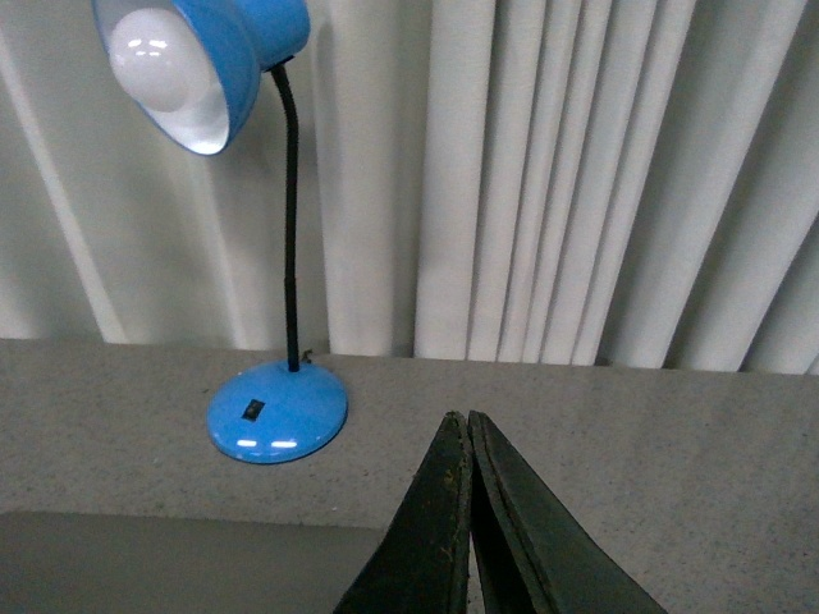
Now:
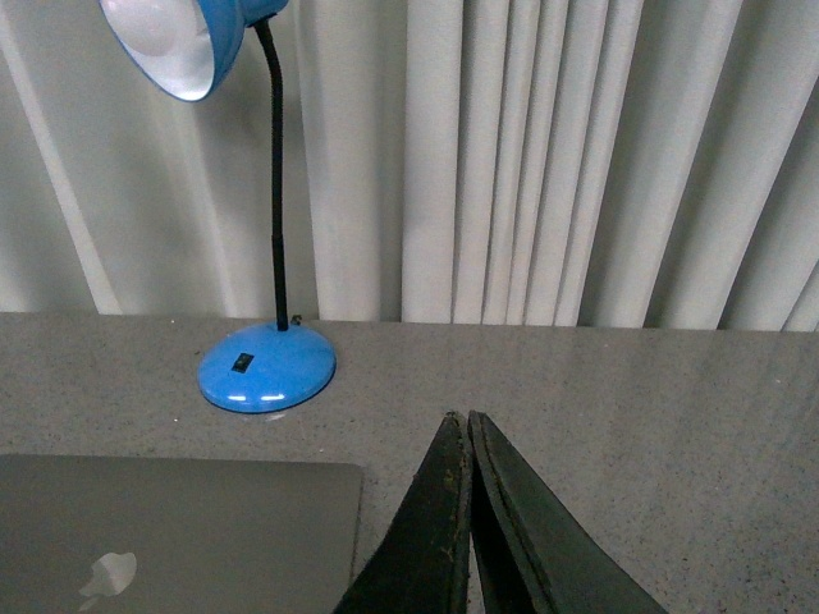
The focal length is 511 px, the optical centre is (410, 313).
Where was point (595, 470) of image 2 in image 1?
[617, 536]
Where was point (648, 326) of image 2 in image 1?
[668, 367]
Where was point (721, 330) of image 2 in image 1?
[743, 373]
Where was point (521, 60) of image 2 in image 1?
[550, 104]
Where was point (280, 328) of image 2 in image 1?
[291, 368]
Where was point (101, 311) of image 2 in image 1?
[107, 339]
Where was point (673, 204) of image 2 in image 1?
[702, 249]
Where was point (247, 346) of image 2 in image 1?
[257, 385]
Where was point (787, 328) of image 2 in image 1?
[812, 371]
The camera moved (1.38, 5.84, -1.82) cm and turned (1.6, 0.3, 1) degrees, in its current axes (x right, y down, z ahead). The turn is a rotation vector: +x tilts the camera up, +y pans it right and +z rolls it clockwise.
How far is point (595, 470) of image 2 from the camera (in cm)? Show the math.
Same point in image 1: (617, 536)
Lens distortion: small
Corrected for the turn = (617, 536) rotated by (-1.6, -0.3, -1) degrees = (621, 549)
Shift in y = 549 - 470 = 79 px
Pixels from centre = 549 - 313 = 236 px
Depth = (focal length × move down - pixels from centre × move ahead) / shift = (511 × 5.84 - 236 × (-1.82)) / 79 = (2984.24 - (-429.52)) / 79 = 3413.76 / 79 = 43.2 cm
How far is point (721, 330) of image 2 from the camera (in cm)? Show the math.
Same point in image 1: (743, 373)
Lens distortion: small
Corrected for the turn = (743, 373) rotated by (-1.6, -0.3, -1) degrees = (741, 381)
Shift in y = 381 - 330 = 51 px
Pixels from centre = 381 - 313 = 68 px
Depth = (focal length × move down - pixels from centre × move ahead) / shift = (511 × 5.84 - 68 × (-1.82)) / 51 = (2984.24 - (-123.76)) / 51 = 3108 / 51 = 60.9 cm
